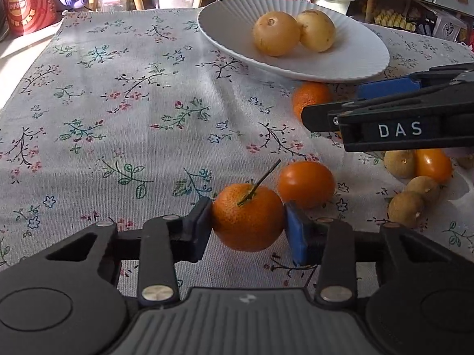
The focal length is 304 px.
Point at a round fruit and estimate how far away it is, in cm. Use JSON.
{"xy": [306, 184], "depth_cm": 17.1}
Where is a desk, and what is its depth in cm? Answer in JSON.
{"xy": [115, 110], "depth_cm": 22.5}
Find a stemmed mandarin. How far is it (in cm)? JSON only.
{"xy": [247, 217], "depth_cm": 12.5}
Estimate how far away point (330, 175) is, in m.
0.177
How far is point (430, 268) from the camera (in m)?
0.061
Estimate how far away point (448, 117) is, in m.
0.100
